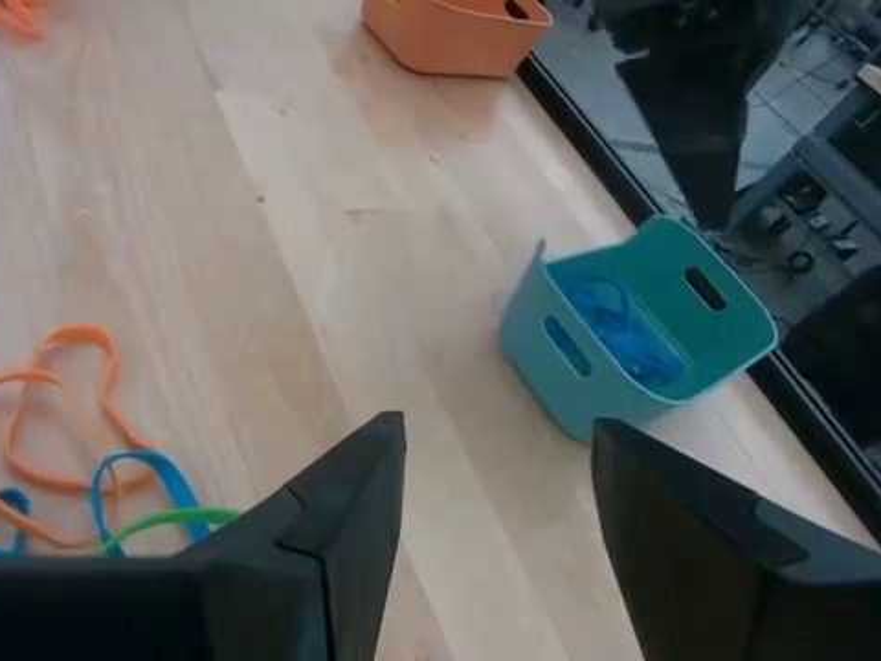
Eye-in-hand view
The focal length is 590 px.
**Question:** Would a person carrying the orange basket located at (457, 37) over to the corner teal basket located at (698, 309) have to move it toward the right or the left side of the photo?
**Answer:** right

**Question:** Would the fingertips end up beyond the corner teal basket located at (698, 309) if the gripper moved forward exactly 600 mm? Yes or no?
**Answer:** Yes

**Question:** Does 200 mm of forward motion undershoot the orange basket located at (457, 37), in terms of where the gripper's fingertips end up? Yes or no?
**Answer:** Yes

**Question:** For moving the orange basket located at (457, 37) to the corner teal basket located at (698, 309), state the direction in the image: up or down.
**Answer:** down

